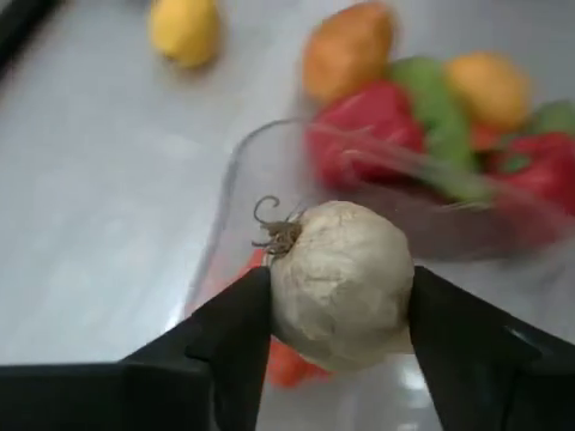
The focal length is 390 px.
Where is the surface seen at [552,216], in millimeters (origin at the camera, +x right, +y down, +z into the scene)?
(182, 0, 257)

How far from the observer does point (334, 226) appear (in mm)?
99

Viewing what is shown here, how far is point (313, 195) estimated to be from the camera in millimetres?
288

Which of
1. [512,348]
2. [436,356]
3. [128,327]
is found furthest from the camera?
[128,327]

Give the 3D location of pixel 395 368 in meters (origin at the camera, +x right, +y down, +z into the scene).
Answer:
(0.072, 0.102, 0.254)

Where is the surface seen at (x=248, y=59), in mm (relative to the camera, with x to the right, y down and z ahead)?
(-32, -129, 322)

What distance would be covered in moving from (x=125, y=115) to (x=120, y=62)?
0.156 feet

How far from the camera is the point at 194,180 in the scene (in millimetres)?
283

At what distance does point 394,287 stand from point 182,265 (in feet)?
0.640

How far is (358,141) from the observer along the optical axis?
0.243 metres

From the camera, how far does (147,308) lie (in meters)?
0.251

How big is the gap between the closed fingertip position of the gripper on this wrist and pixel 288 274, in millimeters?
20

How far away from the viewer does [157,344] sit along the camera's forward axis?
0.214 feet

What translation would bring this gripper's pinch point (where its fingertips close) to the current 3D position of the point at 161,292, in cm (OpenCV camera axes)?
(-9.7, 3.0, 14.6)

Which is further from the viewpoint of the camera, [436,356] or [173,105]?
[173,105]

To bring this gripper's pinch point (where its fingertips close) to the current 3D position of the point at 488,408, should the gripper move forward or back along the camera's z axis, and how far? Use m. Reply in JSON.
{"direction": "back", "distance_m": 0.044}

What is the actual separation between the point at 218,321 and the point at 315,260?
1.18 inches

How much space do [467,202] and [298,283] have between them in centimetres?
20.9

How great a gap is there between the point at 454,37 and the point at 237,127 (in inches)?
8.92

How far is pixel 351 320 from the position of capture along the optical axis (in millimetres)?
91

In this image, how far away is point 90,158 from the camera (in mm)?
279

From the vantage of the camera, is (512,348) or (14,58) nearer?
(512,348)

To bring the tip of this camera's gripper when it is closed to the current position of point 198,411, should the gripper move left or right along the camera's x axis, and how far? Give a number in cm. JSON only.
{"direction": "left", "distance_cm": 2.7}

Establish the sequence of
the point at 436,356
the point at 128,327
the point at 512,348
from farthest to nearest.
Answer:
the point at 128,327 > the point at 436,356 > the point at 512,348

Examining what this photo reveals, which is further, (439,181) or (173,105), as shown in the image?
(173,105)

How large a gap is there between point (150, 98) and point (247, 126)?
76 mm

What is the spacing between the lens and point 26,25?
298 mm
